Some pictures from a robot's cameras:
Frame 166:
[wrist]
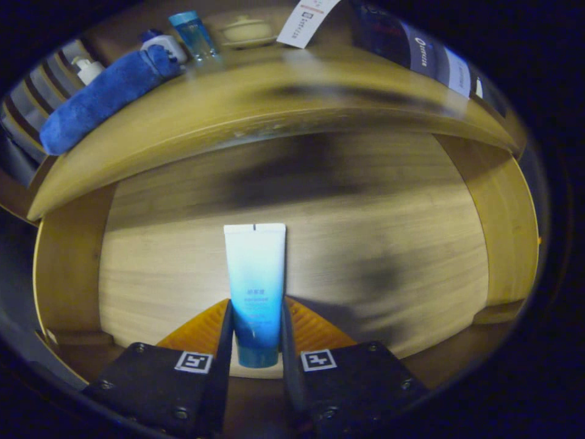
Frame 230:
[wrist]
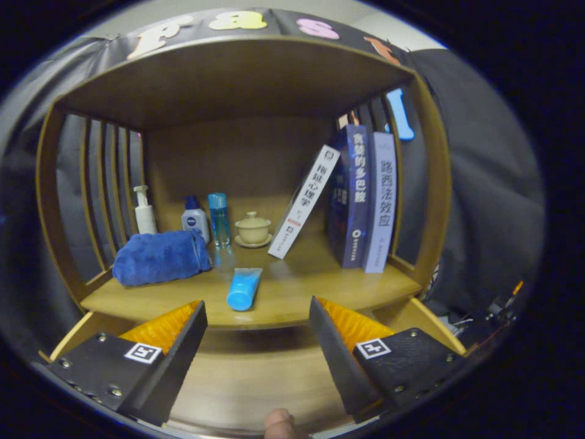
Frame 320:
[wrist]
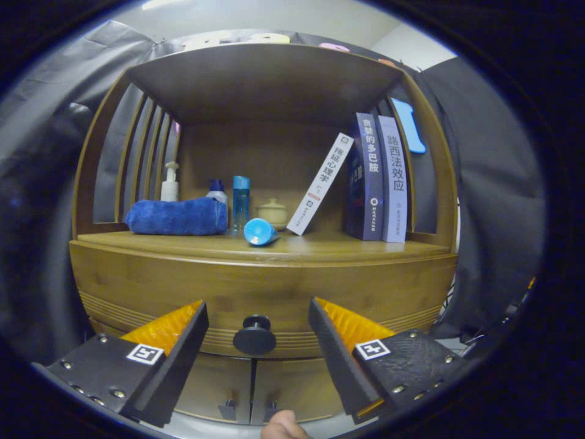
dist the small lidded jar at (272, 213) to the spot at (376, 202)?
About 23.8 centimetres
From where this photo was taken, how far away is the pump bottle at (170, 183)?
About 44.2 centimetres
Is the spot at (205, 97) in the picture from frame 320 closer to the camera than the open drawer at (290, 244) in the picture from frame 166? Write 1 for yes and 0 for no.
0
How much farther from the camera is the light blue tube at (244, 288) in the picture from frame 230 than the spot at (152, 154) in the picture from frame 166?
14.4 centimetres
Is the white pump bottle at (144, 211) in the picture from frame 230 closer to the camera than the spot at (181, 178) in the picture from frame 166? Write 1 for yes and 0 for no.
0
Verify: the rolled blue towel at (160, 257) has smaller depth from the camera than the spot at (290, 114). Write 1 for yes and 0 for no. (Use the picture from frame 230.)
1
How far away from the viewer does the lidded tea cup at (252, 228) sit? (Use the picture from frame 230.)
About 43.2 centimetres
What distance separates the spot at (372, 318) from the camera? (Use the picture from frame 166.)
About 15.2 centimetres
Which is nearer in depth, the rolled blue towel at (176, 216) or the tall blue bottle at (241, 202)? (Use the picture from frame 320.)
The rolled blue towel
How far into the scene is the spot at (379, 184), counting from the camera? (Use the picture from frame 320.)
About 34.2 centimetres
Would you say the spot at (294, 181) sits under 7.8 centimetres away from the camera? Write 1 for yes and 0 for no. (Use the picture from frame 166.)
0
